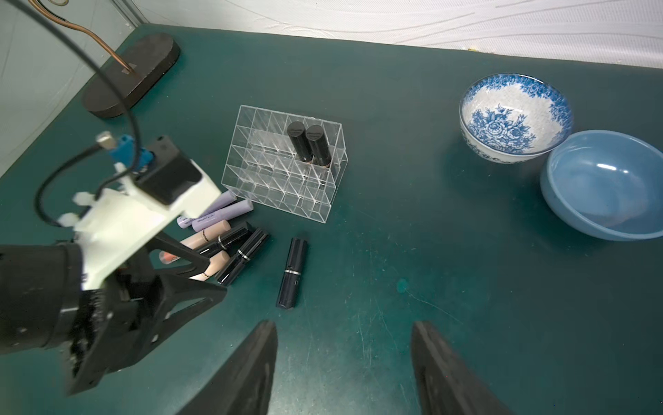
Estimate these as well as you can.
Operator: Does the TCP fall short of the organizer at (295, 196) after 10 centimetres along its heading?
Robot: yep
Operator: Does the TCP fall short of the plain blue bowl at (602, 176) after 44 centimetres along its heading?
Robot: nope
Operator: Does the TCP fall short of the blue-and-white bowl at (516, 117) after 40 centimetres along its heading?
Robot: nope
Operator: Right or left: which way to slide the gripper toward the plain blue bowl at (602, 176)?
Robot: right
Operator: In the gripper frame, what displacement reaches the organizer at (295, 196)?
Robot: left: 6.4 centimetres, then down: 5.4 centimetres, then forward: 24.0 centimetres
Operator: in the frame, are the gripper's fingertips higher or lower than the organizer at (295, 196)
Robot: lower
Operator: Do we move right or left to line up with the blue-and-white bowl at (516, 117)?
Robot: right
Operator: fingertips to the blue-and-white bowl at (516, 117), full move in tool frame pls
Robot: right: 23.8 centimetres, then up: 4.4 centimetres, then forward: 26.8 centimetres
